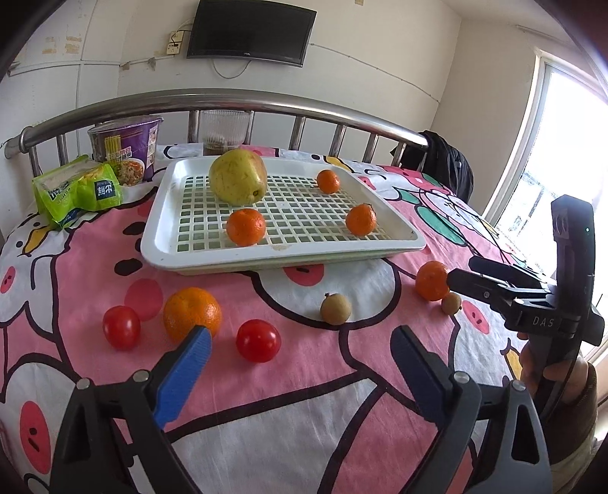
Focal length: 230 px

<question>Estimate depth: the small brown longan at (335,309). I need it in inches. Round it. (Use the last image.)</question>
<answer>7</answer>
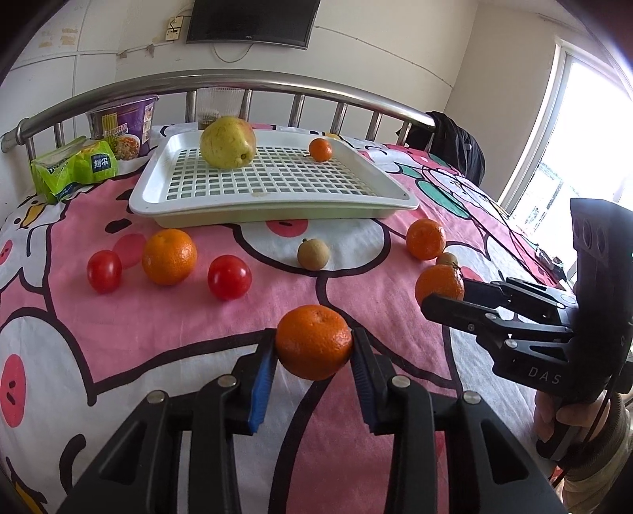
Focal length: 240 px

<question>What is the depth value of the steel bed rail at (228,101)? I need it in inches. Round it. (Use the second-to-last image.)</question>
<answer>18</answer>
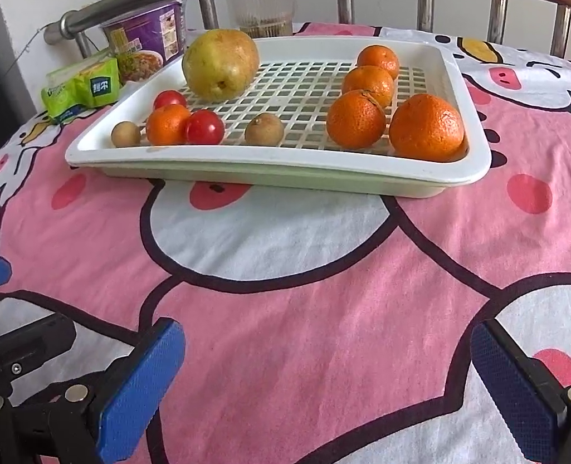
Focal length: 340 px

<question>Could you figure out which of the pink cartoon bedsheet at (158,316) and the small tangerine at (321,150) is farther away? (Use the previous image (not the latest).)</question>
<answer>small tangerine</answer>
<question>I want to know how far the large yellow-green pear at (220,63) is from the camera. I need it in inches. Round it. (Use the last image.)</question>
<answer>10</answer>
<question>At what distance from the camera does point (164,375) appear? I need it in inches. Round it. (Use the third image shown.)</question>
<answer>4</answer>
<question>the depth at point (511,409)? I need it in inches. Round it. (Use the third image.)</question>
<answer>3</answer>
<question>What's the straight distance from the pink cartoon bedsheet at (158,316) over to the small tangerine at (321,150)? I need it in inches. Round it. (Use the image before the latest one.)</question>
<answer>12</answer>
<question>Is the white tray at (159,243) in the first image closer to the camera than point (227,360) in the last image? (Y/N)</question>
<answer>N</answer>
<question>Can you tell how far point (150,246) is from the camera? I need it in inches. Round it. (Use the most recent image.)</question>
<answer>8</answer>
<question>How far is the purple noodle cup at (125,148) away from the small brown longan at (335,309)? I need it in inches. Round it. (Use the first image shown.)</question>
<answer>14</answer>
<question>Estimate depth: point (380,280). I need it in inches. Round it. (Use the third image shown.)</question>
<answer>6</answer>
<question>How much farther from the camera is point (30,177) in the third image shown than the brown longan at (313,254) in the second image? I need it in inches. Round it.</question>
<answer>4</answer>
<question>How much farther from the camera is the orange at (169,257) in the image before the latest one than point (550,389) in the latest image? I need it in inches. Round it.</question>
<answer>3</answer>
